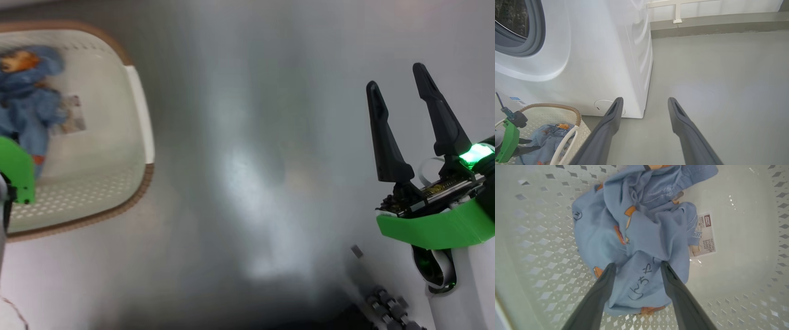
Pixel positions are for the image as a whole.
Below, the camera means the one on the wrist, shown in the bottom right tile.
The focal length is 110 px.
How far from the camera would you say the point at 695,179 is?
0.442 ft

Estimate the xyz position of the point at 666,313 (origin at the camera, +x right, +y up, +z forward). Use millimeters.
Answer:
(40, -109, 180)

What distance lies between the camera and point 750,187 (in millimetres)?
148

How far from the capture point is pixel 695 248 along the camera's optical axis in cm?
17.8

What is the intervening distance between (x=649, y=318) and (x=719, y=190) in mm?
216

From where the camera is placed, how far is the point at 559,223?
0.414ft

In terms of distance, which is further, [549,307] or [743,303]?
[743,303]

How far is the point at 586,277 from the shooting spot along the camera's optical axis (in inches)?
6.05

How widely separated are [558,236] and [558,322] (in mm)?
92

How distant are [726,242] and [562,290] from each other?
0.226 metres

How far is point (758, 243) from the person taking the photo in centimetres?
15.6

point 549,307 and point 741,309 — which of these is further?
point 741,309

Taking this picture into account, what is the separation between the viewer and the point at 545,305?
0.353 feet

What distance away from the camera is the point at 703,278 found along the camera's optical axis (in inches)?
7.14

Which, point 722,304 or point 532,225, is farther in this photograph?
point 722,304

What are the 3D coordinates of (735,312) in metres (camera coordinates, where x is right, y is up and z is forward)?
(0.125, -0.089, 0.145)

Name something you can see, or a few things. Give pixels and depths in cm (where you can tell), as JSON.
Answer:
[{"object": "basket", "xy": [529, 234], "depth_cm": 10.1}, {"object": "paper label", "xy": [705, 234], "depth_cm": 17.2}, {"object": "clothes", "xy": [637, 229]}]

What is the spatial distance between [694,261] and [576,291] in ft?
0.567
